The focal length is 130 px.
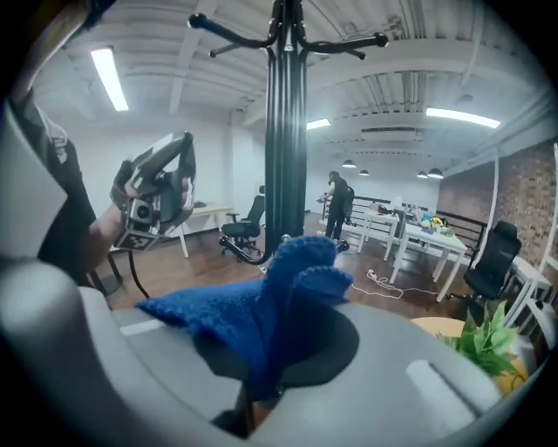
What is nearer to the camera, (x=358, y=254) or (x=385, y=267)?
(x=385, y=267)

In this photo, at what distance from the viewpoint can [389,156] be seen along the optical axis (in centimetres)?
414.5

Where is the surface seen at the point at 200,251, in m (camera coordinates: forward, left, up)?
(2.274, 1.584, -0.615)

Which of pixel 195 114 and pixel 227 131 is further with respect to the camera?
pixel 227 131

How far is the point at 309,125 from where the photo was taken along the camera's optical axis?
2.31 m

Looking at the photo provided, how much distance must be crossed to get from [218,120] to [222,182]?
151.8 centimetres

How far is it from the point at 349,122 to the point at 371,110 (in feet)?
2.31

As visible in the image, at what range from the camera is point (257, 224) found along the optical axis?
230.6 cm

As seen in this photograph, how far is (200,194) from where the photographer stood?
2.73 metres

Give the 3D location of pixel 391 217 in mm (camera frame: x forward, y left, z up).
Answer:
(1872, -1865, 39)

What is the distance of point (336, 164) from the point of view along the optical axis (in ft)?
18.18

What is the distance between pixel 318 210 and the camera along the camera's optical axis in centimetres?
543.0

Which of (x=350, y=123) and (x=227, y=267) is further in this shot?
(x=350, y=123)

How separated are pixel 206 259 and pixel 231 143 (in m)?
2.69

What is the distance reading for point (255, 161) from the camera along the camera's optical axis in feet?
11.78

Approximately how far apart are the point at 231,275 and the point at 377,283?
6.950 ft

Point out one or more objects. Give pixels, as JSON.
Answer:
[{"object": "blue cloth", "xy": [266, 309]}, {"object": "pole", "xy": [284, 131]}]

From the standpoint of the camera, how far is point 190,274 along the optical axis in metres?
1.65
